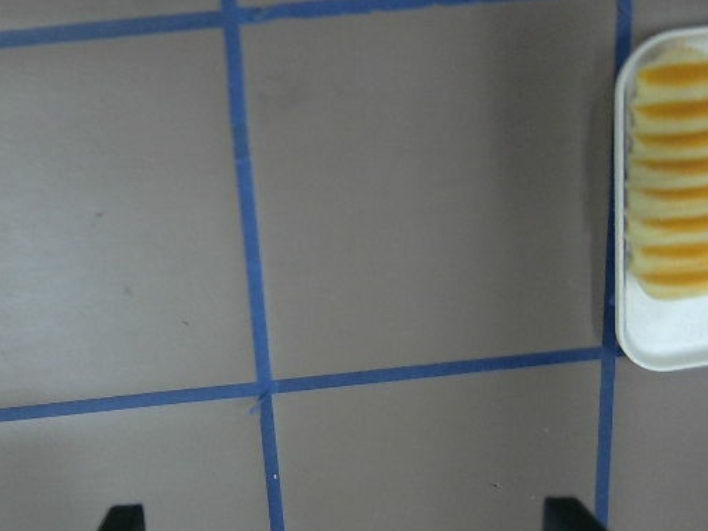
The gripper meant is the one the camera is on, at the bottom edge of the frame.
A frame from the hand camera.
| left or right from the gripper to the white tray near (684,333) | right |
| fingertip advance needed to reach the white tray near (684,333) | 289 millimeters |
